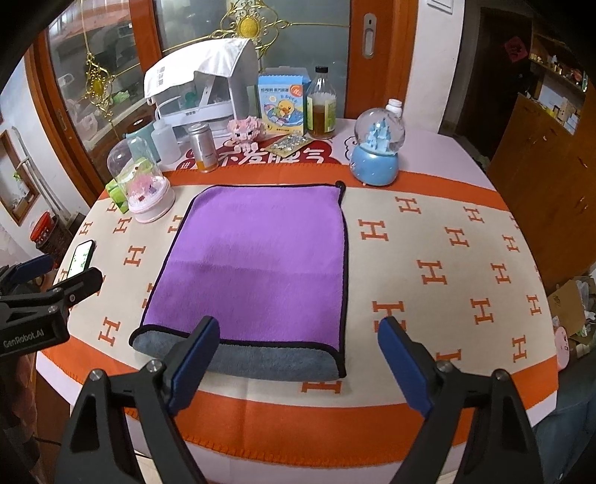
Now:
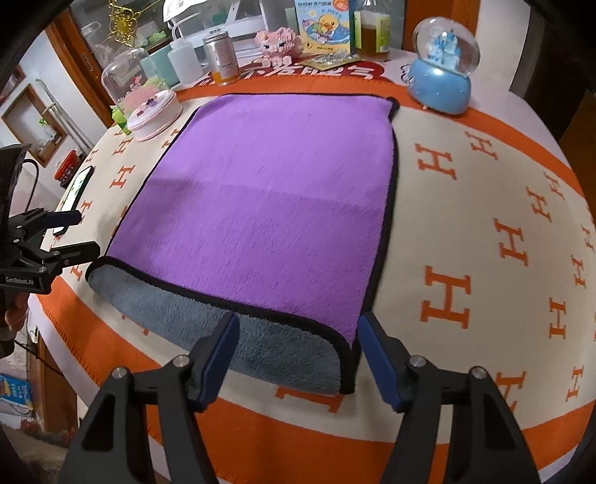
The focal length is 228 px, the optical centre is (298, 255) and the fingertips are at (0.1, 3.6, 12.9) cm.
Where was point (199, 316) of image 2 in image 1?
[245, 354]
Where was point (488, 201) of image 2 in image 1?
[412, 249]
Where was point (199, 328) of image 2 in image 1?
[248, 361]
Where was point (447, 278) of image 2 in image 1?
[387, 305]
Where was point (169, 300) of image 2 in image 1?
[222, 349]
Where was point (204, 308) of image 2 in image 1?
[247, 349]
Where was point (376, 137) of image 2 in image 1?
[331, 220]
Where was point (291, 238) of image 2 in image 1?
[290, 299]
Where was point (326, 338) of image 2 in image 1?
[324, 349]
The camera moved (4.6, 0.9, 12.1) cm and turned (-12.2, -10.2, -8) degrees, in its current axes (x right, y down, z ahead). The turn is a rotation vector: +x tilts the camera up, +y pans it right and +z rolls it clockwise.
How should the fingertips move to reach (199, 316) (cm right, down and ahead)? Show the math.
In image 1: (245, 354)
Lens distortion: small
With the camera's turn undone = (245, 354) rotated by (12.2, 10.2, 8) degrees = (280, 294)
Shift in x = 280 − 199 = 81 px
Pixels from centre = 280 − 298 = -18 px
Depth = (focal length × move right − pixels from centre × move ahead) ÷ shift = (228 × 4.6 − (-18) × 12.1) ÷ 81 = (1048.8 − (-217.8)) ÷ 81 = 1266.6 ÷ 81 = 15.6 cm
Right of the camera ≈ -7.6 cm
Down from the camera ≈ 4.6 cm
Offset = (right, down, depth) − fingertips = (-7.6, 4.6, 15.6) − (0.1, 3.6, 12.9) = (-7.7, 1.0, 2.7) cm
Would closing now pinch that exact spot? no
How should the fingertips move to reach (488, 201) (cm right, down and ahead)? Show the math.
In image 1: (412, 249)
Lens distortion: too large to triangulate
Depth by eye ≈ 17.5 cm
Right of the camera ≈ 20.1 cm
Down from the camera ≈ -5.8 cm
Offset = (right, down, depth) − fingertips = (20.1, -5.8, 17.5) − (0.1, 3.6, 12.9) = (20.0, -9.4, 4.6) cm
Would closing now pinch that exact spot? no
